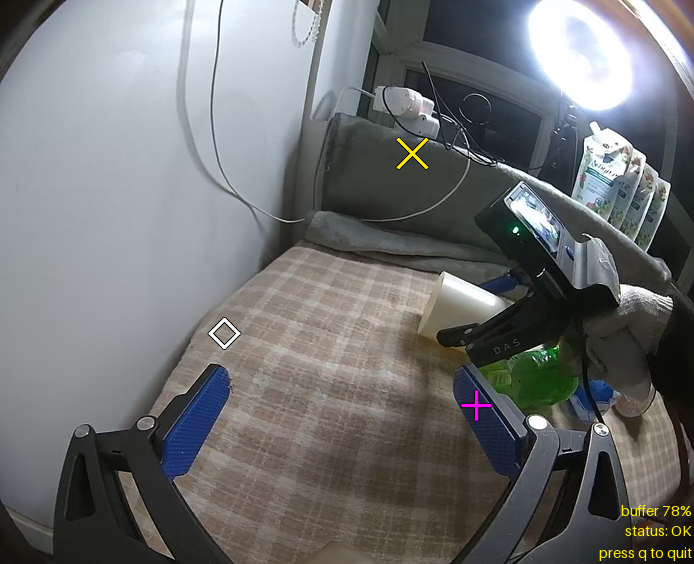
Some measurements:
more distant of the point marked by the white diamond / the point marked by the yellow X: The point marked by the yellow X
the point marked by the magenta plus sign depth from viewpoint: 8.5 cm
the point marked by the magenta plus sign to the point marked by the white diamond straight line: 23.3 cm
